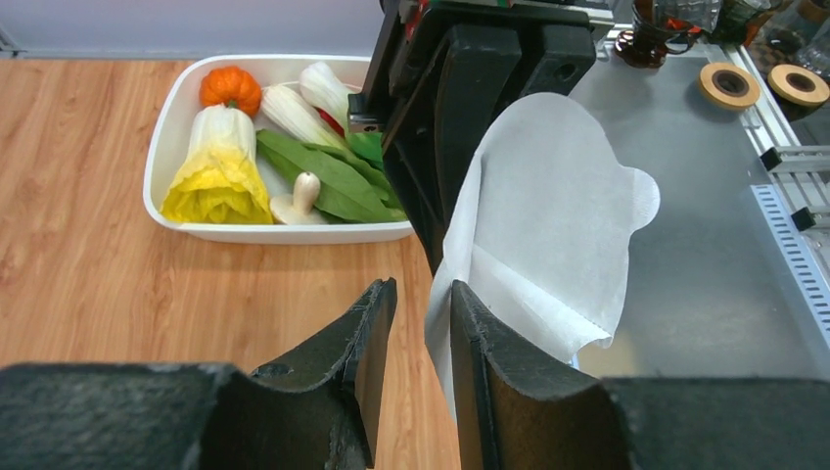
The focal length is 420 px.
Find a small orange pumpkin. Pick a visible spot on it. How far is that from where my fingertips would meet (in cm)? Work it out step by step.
Where the fingertips would meet: pixel (418, 288), depth ≈ 14.9 cm
Small orange pumpkin: pixel (229, 88), depth ≈ 56.5 cm
Forward = object depth − fingertip depth = 56.5 − 14.9 = 41.6 cm
Right of the fingertips ≈ -25.8 cm
Down from the fingertips ≈ -22.0 cm
Straight-line distance = √(forward² + right² + down²) = √(41.6² + (-25.8)² + (-22.0)²) = 53.7 cm
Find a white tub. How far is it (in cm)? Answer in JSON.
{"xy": [272, 68], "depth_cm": 59.8}
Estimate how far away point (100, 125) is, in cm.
61.3
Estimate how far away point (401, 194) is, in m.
0.214
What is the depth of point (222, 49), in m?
0.751
